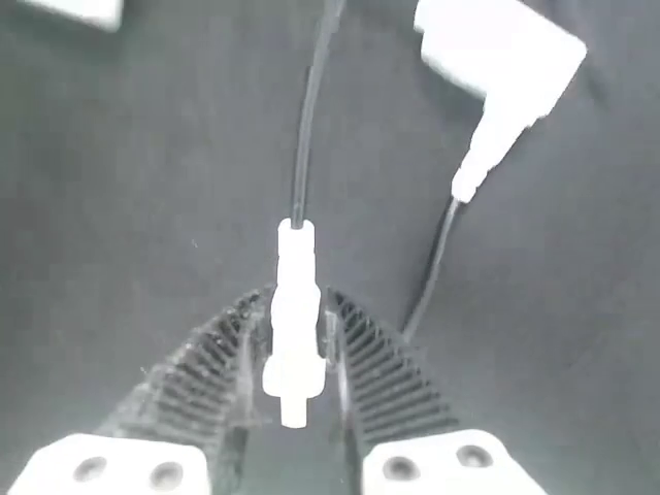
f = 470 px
Length of the straight line joining point (165,196) and point (233,147)? (in centimetres)
approximately 3.3 centimetres
Find the depth of the angled white plug located at (500,53). (in centimetres)
approximately 16.0 centimetres
How far into the scene is point (380,46), counting from the camera? (in centimetres)
approximately 17.9 centimetres
Would point (475,462) be more than 20 centimetres from the camera in this shot?
no
Which sits closer to the camera, point (165,196) or point (506,417), in this frame?
point (165,196)
I need the actual distance from the angled white plug located at (500,53) to point (380,46), not the on-screen one. (in centimetres)
approximately 4.4 centimetres
